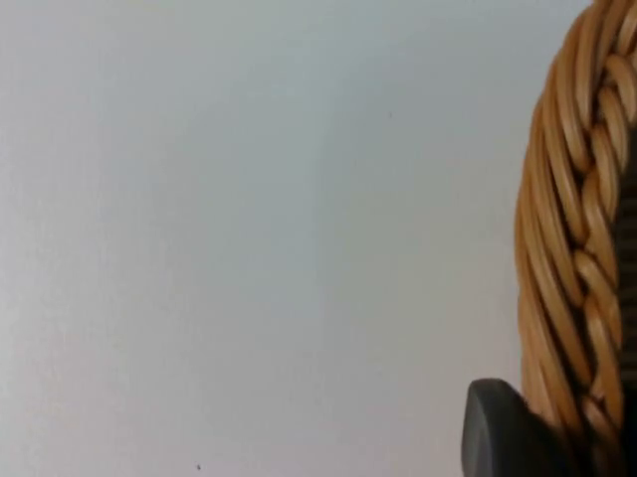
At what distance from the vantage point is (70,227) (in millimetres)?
169

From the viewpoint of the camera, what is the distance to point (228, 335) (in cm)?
17.1

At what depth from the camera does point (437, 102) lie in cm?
17.0

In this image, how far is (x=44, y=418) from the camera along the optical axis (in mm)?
167

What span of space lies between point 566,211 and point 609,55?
0.097 ft

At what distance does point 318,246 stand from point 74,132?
0.244ft

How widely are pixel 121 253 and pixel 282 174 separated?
50 millimetres

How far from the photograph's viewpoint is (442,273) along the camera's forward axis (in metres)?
0.17

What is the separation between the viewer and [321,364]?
16.6 centimetres

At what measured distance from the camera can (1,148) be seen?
6.63 inches

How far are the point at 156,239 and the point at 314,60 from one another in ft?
0.22

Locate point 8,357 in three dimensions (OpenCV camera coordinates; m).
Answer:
(-0.085, 0.029, 0.167)

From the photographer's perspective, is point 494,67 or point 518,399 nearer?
point 518,399

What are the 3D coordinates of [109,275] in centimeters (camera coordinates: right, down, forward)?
(-5.9, 0.7, 17.0)

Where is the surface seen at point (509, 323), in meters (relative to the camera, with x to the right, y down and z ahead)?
(0.051, 0.020, 0.168)

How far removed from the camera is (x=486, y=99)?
17.0 centimetres

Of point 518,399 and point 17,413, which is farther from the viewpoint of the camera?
point 17,413

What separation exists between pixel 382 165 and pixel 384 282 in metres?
0.03

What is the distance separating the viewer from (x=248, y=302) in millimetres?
172

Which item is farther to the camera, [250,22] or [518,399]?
[250,22]

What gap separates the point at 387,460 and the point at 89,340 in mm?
87
